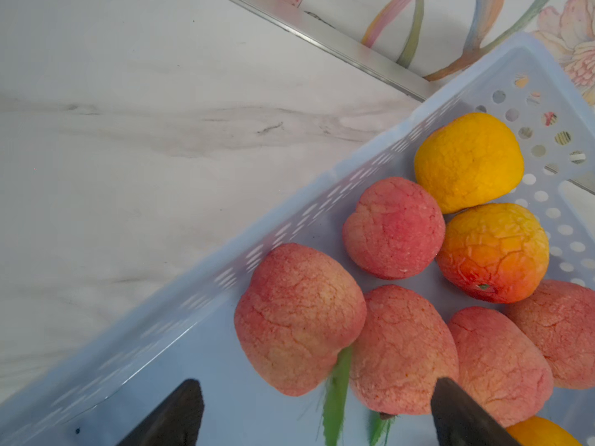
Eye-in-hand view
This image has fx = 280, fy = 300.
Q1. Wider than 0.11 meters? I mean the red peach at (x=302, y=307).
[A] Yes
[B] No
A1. B

